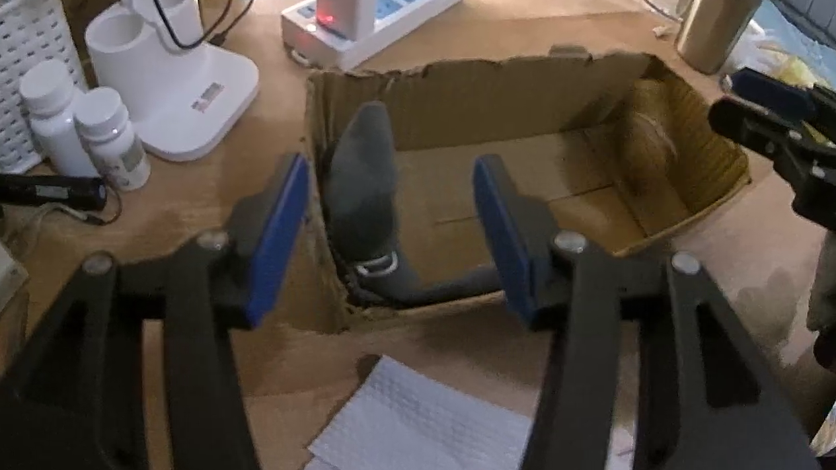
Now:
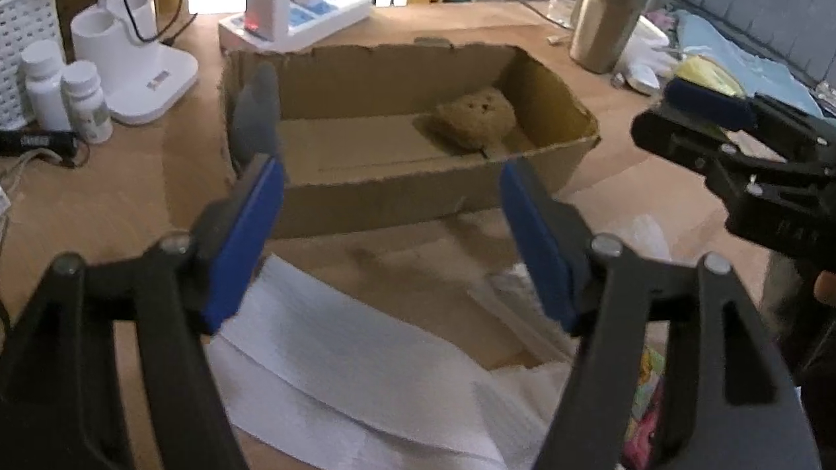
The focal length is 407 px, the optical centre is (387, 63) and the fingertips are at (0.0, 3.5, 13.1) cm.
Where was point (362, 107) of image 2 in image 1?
[480, 134]
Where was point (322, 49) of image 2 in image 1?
[437, 66]
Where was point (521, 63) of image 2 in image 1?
[656, 75]
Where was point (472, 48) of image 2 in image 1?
[610, 59]
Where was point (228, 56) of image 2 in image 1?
[307, 76]
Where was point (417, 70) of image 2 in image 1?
[548, 86]
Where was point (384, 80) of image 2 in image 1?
[511, 100]
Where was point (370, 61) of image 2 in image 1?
[495, 78]
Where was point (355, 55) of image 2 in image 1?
[478, 72]
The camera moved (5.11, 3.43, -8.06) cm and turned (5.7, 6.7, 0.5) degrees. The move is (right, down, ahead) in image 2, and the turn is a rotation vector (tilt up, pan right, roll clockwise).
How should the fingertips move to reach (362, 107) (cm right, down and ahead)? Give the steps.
Match in image 1: (480, 134)
Lens distortion: small
Without the rotation = (480, 134) rotated by (-5.7, -6.7, -0.5) degrees = (433, 174)
Parallax in x = 433 - 362 = 71 px
Pixels from centre = 433 - 387 = 46 px
Depth = (focal length · move right - pixels from centre · move ahead) / parallax = (407 · 5.11 - 46 · (-8.06)) / 71 = (2079.77 - (-370.76)) / 71 = 2450.53 / 71 = 34.5 cm
Right of the camera = (x - centre x) · depth / focal length = (362 - 387) · 34.5 / 407 = -2.1 cm
Down from the camera = (y - centre y) · depth / focal length = (107 - 63) · 34.5 / 407 = 3.7 cm
Offset = (right, down, depth) - fingertips = (-2.1, 3.7, 34.5) - (0.0, 3.5, 13.1) = (-2.1, 0.2, 21.4) cm
If I closed now, would that point be between the fingertips? no
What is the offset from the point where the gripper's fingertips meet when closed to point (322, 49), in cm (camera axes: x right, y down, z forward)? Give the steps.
Match in image 1: (437, 66)
Lens distortion: small
Without the rotation = (437, 66) rotated by (-5.7, -6.7, -0.5) degrees = (389, 106)
Parallax in x = 389 - 322 = 67 px
Pixels from centre = 389 - 387 = 2 px
Depth = (focal length · move right - pixels from centre · move ahead) / parallax = (407 · 5.11 - 2 · (-8.06)) / 67 = (2079.77 - (-16.12)) / 67 = 2095.89 / 67 = 31.3 cm
Right of the camera = (x - centre x) · depth / focal length = (322 - 387) · 31.3 / 407 = -5.0 cm
Down from the camera = (y - centre y) · depth / focal length = (49 - 63) · 31.3 / 407 = -1.1 cm
Offset = (right, down, depth) - fingertips = (-5.0, -1.1, 31.3) - (0.0, 3.5, 13.1) = (-5.0, -4.6, 18.2) cm
If I closed now, would that point be between the fingertips? no
